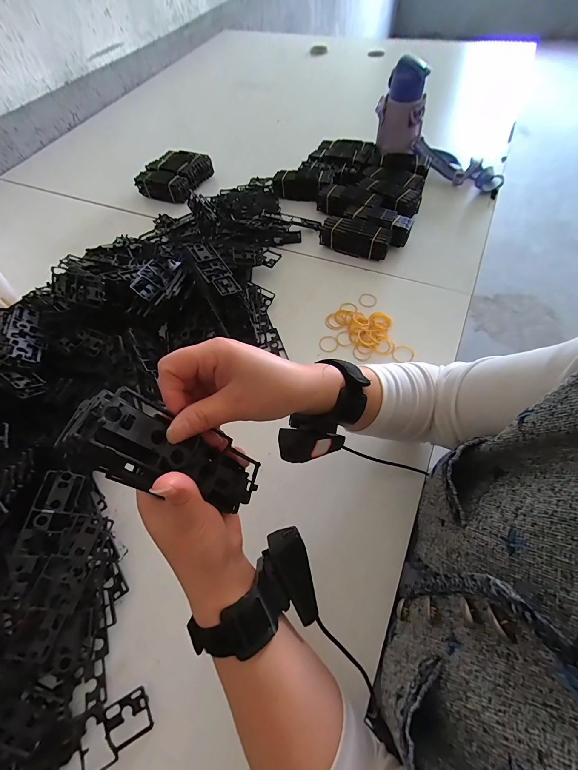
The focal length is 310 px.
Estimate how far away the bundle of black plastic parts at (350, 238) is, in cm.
57.5
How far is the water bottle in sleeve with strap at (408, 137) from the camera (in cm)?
64.4
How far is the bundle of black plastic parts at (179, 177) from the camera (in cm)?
72.4
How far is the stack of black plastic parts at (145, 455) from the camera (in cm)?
20.9
